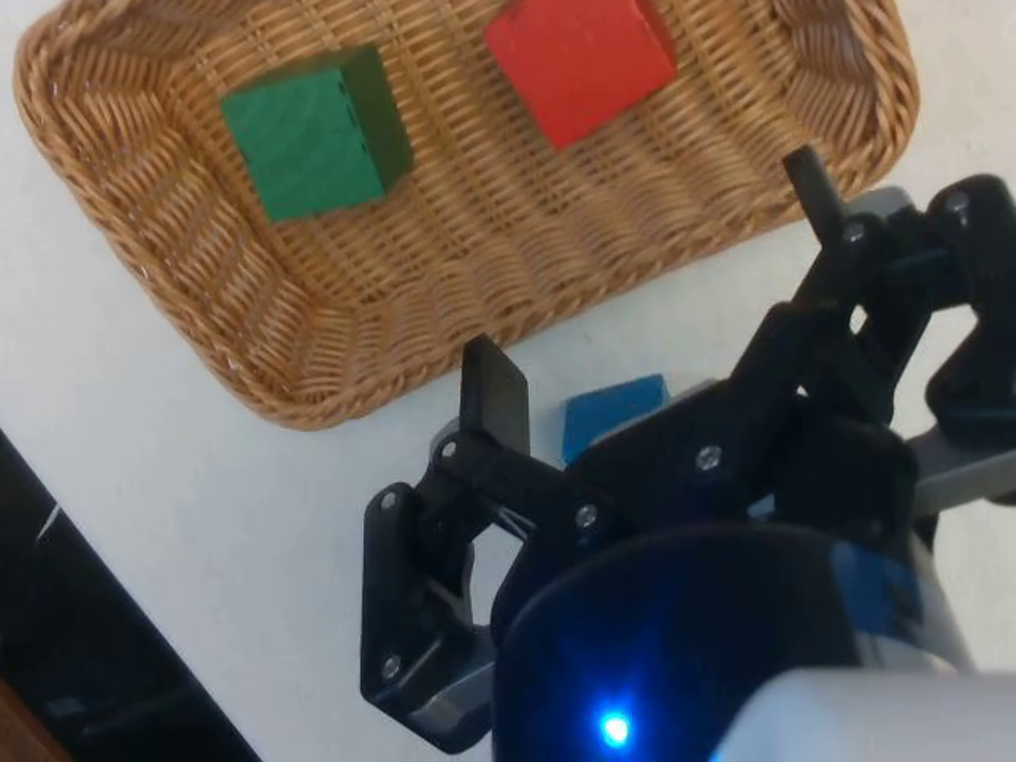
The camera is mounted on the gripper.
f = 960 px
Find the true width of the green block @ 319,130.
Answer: 6.4 centimetres.
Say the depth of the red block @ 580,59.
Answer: 32.6 centimetres.
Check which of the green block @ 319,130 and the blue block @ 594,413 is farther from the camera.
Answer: The blue block.
